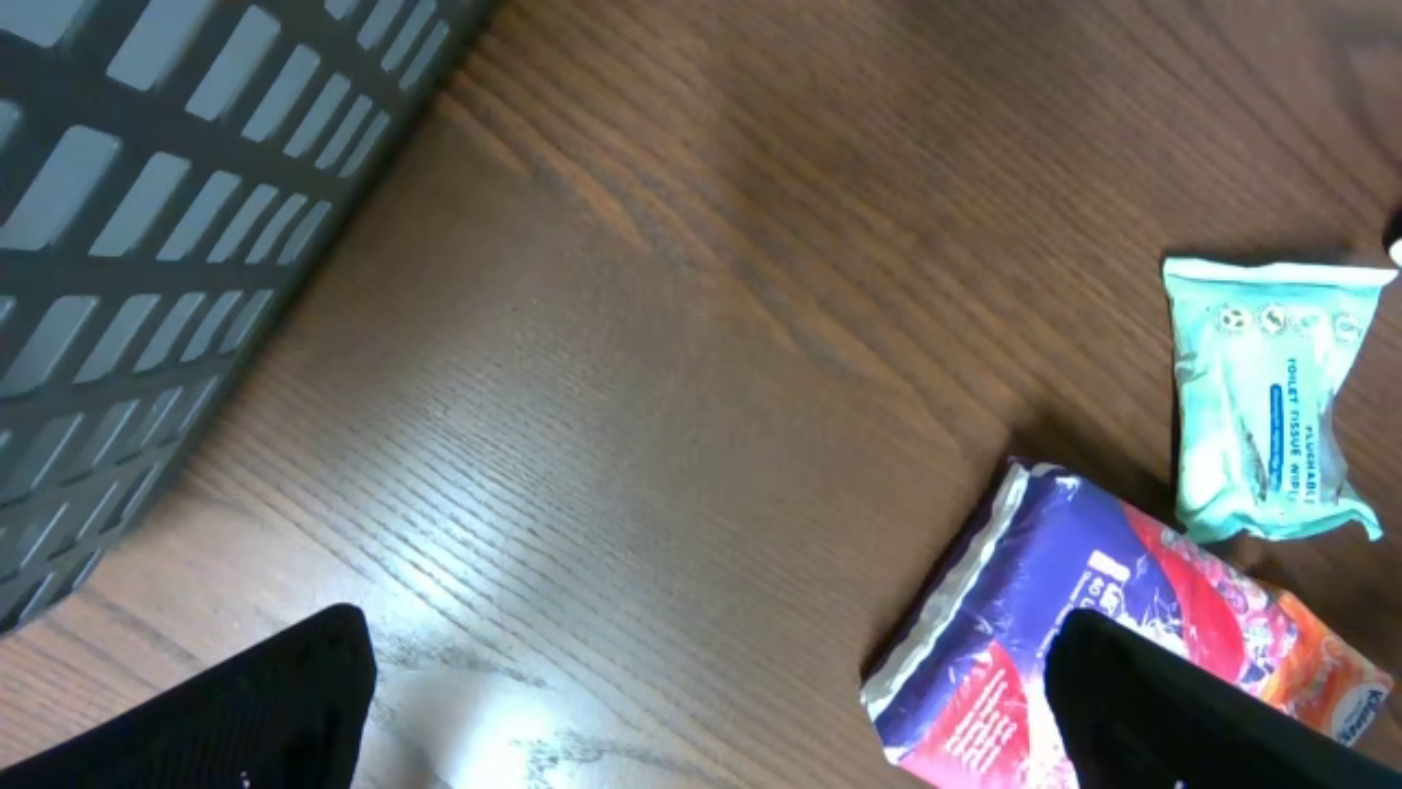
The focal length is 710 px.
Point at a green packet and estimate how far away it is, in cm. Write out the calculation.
Pixel: (1273, 318)
Opposite edges: (1266, 537), (1280, 263)
Apparent size = √((1280 - 1266)² + (537 - 263)²) = 274 px
Actual size ≈ 11.9 cm
Depth = focal length × actual size / apparent size = 710 × 11.9 / 274 = 30.8 cm
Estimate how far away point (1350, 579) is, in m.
0.340
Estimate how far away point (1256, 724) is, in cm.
6.3
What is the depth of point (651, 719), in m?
0.317
